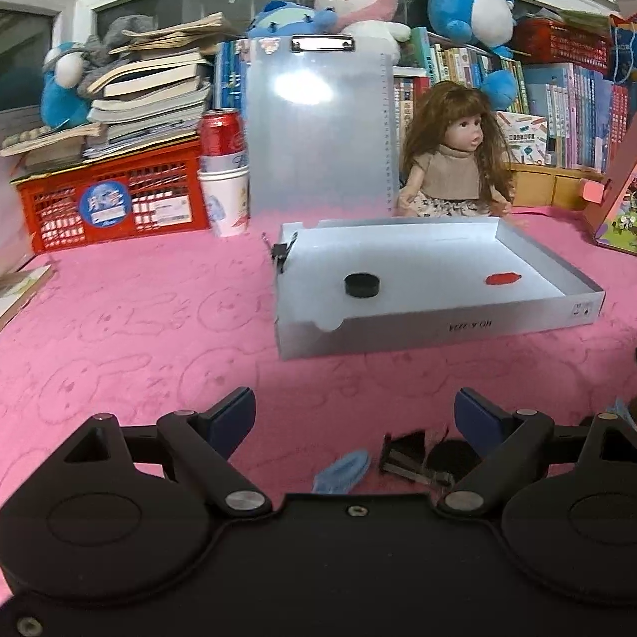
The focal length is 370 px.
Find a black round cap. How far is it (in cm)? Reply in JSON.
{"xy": [360, 284], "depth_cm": 35.4}
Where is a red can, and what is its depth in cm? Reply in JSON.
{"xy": [220, 138], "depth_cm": 43.9}
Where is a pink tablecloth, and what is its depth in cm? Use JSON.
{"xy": [125, 327], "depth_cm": 30.6}
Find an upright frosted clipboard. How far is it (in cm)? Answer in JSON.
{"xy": [317, 133], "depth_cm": 51.4}
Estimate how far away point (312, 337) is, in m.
0.265
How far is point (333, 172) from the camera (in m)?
0.528
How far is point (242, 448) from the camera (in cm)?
20.2
